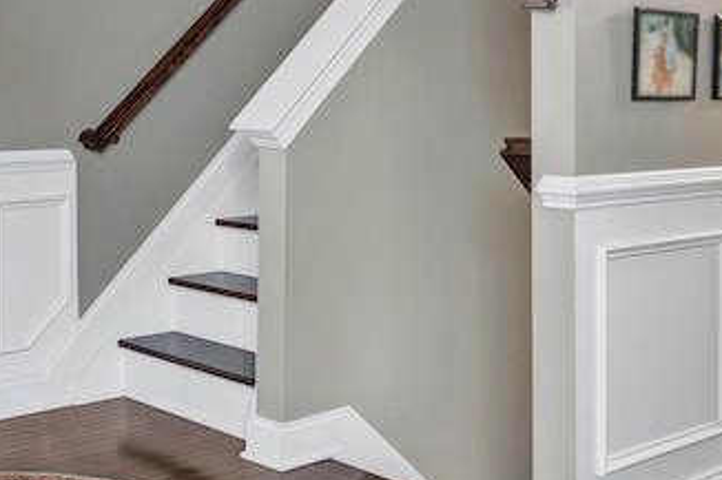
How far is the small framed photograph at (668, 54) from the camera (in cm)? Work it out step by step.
Endpoints: (664, 9), (664, 101)
Real span ≈ 24.1 cm
Apparent span = 101 - 9 = 92 px
Focal length ≈ 1140 px
Depth = focal length · real span / apparent span = 1140 · 24.1 / 92 = 298.6 cm
